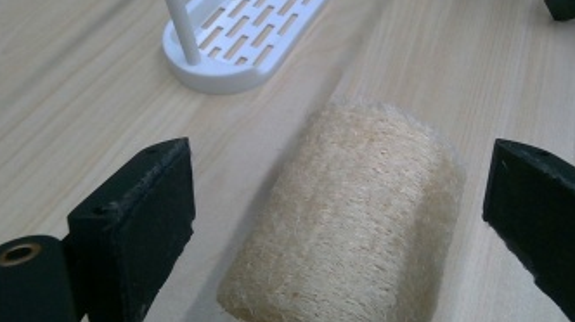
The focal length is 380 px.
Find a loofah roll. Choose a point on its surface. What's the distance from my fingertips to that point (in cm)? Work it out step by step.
Where the fingertips would meet: at (338, 160), depth ≈ 11.4 cm
Loofah roll: at (333, 277), depth ≈ 9.6 cm
Ahead = object depth - fingertip depth = 9.6 - 11.4 = -1.8 cm
Right of the fingertips ≈ -0.3 cm
Down from the fingertips ≈ 2.9 cm
Distance = √(ahead² + right² + down²) = √((-1.8)² + (-0.3)² + 2.9²) = 3.4 cm
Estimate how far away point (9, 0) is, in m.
0.251
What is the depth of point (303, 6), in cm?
24.4
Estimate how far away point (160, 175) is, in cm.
7.9
